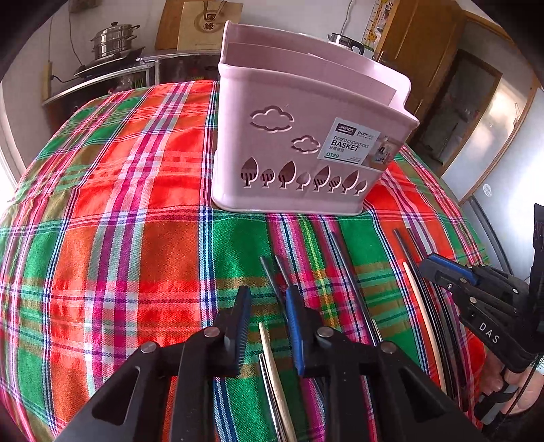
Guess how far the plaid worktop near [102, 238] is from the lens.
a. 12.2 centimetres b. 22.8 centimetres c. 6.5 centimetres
a. 12.2 centimetres
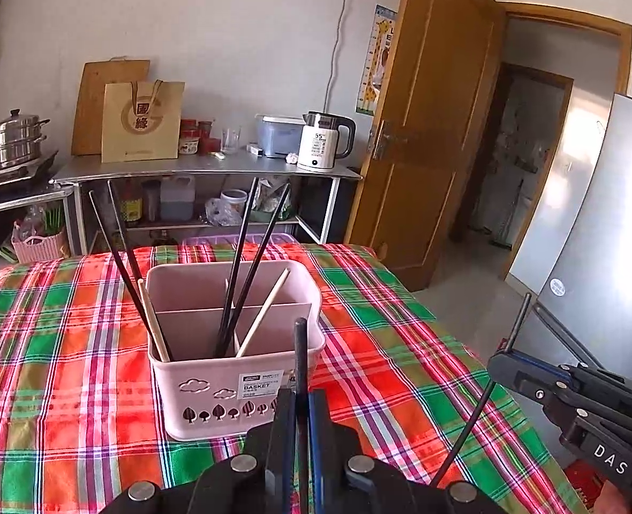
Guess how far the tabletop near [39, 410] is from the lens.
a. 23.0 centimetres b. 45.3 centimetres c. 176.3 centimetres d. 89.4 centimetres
a. 23.0 centimetres
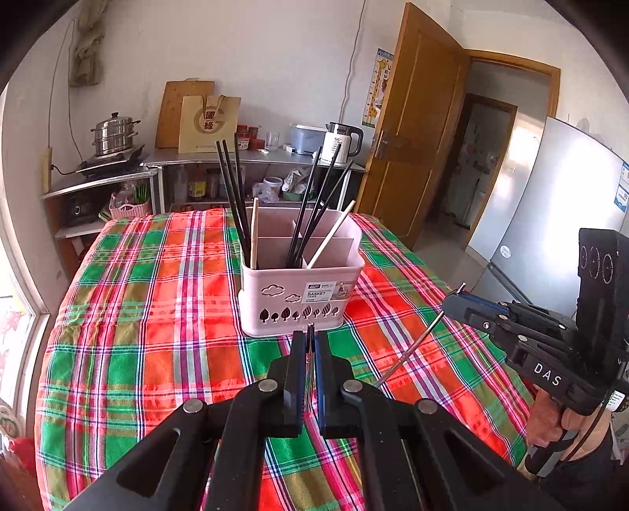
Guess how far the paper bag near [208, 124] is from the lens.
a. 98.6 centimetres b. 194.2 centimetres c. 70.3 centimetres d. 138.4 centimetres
a. 98.6 centimetres
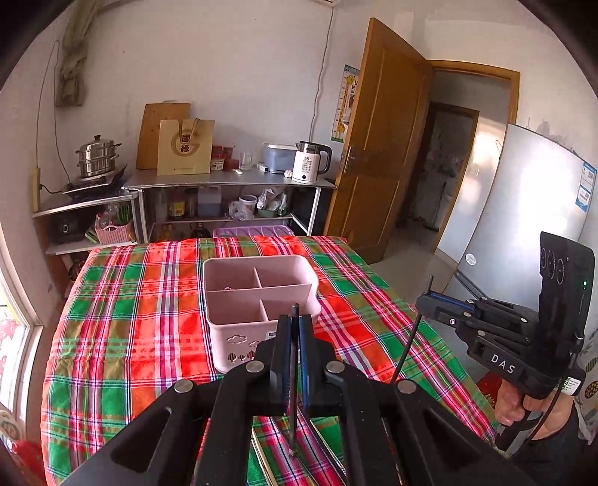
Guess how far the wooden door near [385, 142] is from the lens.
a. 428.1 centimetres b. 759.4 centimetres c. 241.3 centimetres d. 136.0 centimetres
d. 136.0 centimetres
